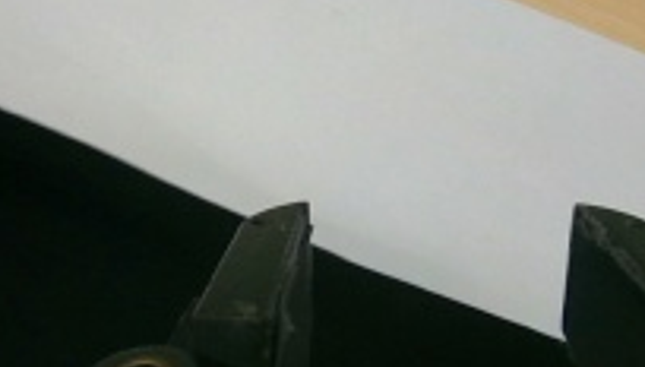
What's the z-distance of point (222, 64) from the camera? 279 millimeters.
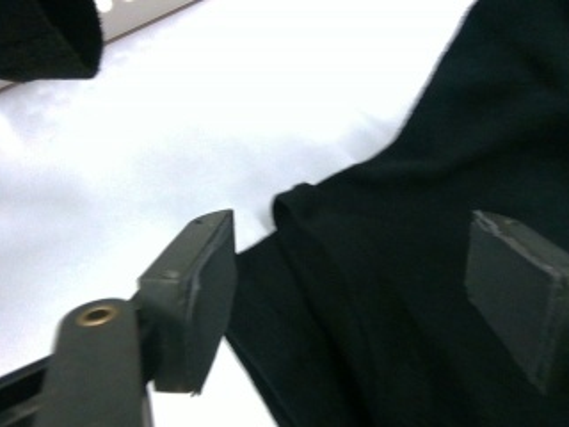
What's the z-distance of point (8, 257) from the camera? 176 millimeters.
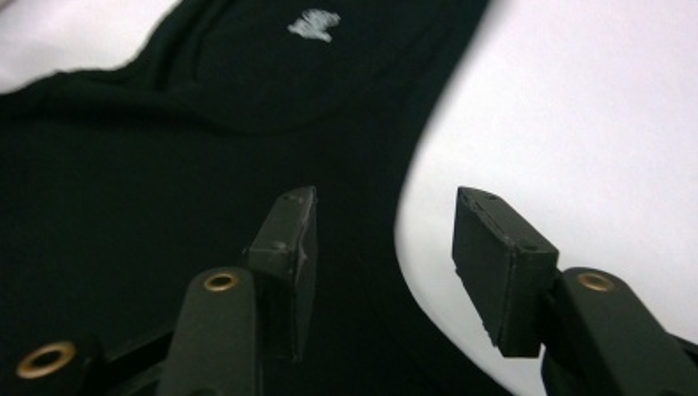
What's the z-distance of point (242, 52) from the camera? 254 millimeters.
